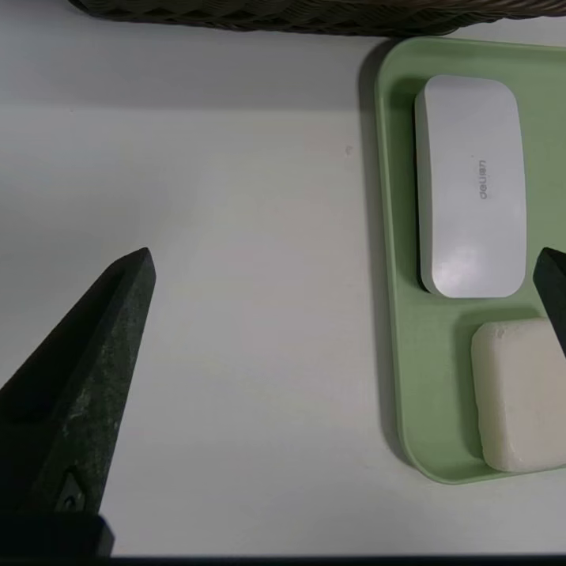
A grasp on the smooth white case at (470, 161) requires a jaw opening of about 6.3 centimetres.
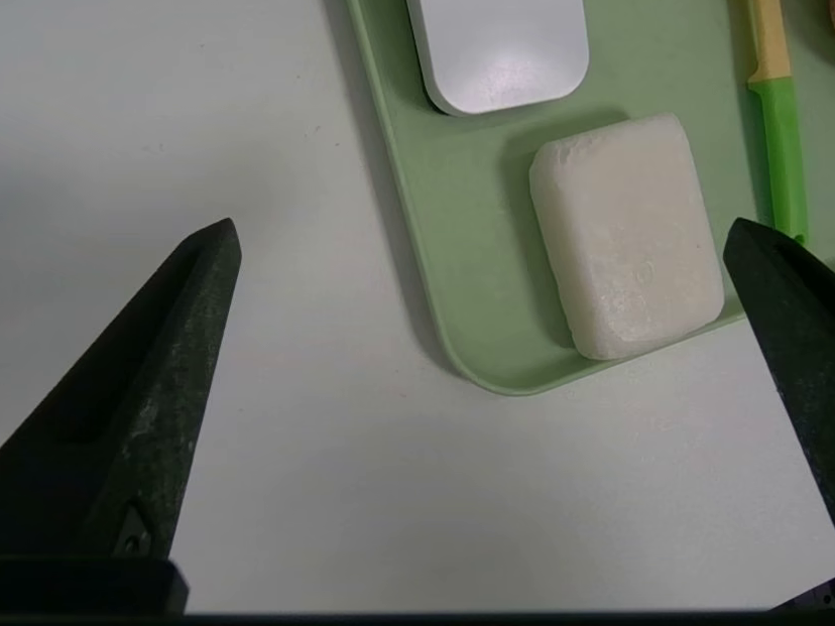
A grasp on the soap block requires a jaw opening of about 6.3 centimetres.
